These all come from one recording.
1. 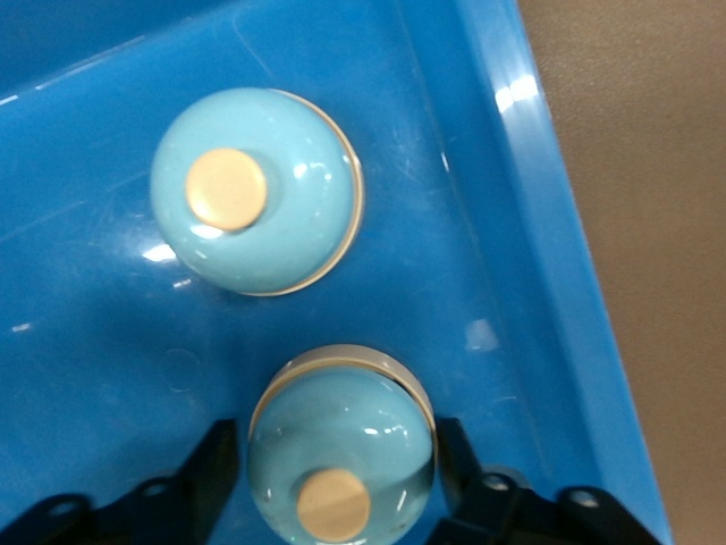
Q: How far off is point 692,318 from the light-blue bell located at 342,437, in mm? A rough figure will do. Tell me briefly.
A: About 127mm, straight-line.
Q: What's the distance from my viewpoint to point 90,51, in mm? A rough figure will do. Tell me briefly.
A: Roughly 142mm from the viewpoint.
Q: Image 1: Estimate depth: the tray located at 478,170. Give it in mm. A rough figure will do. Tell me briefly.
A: Close to 132mm.
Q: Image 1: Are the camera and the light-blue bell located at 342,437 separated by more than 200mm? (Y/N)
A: N
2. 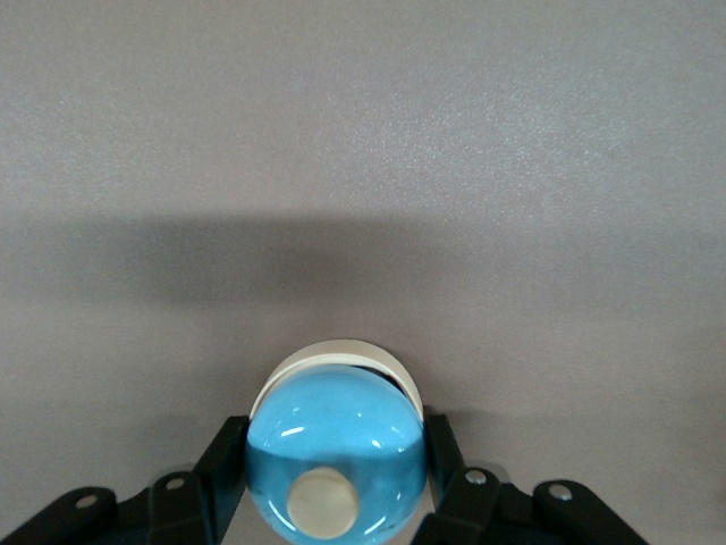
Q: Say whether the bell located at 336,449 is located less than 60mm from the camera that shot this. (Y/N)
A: N
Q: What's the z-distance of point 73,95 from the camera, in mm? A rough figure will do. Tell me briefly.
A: 143mm from the camera.
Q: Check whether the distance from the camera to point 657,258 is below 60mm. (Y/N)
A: N
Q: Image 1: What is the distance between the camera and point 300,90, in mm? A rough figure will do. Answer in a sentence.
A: The camera is 144mm from point 300,90.
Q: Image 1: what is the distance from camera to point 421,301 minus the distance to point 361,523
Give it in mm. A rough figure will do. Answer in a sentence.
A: The gap is 36mm.
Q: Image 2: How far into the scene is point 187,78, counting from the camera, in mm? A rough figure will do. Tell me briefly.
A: Somewhere near 140mm.
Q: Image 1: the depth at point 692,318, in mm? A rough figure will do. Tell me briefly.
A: 150mm.
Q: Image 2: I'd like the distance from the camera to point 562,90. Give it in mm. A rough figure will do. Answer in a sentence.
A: It's roughly 136mm from the lens.
